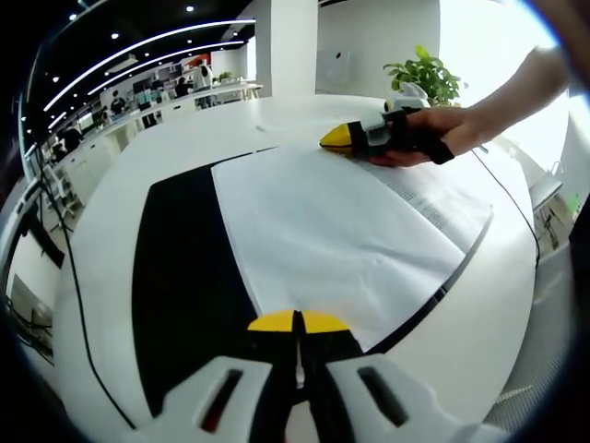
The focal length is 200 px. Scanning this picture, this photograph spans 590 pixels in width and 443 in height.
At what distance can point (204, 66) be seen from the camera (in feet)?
9.295

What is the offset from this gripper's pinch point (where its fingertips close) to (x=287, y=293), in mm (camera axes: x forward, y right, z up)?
(18, -11, 7)

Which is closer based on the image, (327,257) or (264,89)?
(327,257)

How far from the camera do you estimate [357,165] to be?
0.850ft

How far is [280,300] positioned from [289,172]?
173mm

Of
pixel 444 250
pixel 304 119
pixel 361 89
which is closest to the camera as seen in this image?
pixel 444 250

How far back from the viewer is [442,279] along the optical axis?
5.16 inches

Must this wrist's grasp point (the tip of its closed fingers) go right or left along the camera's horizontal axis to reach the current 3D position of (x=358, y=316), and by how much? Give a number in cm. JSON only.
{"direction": "right", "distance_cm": 3.8}

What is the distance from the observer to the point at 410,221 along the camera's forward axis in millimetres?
178

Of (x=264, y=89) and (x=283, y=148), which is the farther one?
(x=264, y=89)

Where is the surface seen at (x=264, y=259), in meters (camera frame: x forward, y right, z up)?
(0.155, -0.027, -0.031)

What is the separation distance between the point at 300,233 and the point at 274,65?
2816mm

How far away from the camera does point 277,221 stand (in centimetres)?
18.7

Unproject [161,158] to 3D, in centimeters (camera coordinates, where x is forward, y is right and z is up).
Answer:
(33.1, -29.4, 13.8)

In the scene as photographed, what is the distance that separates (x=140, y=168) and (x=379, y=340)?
487 millimetres

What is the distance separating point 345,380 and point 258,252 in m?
0.126

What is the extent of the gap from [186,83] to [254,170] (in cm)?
466.2

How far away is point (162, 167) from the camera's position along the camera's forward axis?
11.69 inches

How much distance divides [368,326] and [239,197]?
0.186 metres

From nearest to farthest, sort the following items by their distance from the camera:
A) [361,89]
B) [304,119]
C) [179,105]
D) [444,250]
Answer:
[444,250]
[304,119]
[179,105]
[361,89]

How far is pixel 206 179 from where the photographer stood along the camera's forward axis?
25.2cm

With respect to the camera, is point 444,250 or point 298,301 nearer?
point 298,301

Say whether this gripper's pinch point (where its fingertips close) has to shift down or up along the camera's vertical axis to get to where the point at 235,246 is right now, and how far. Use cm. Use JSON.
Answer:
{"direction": "up", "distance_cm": 3.6}

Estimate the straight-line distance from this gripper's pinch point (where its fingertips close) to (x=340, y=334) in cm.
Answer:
3.9

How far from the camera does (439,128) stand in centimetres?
18.6

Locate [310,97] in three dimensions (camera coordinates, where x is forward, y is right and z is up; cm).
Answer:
(84.2, 6.5, 63.0)

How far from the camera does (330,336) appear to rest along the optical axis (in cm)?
8.0
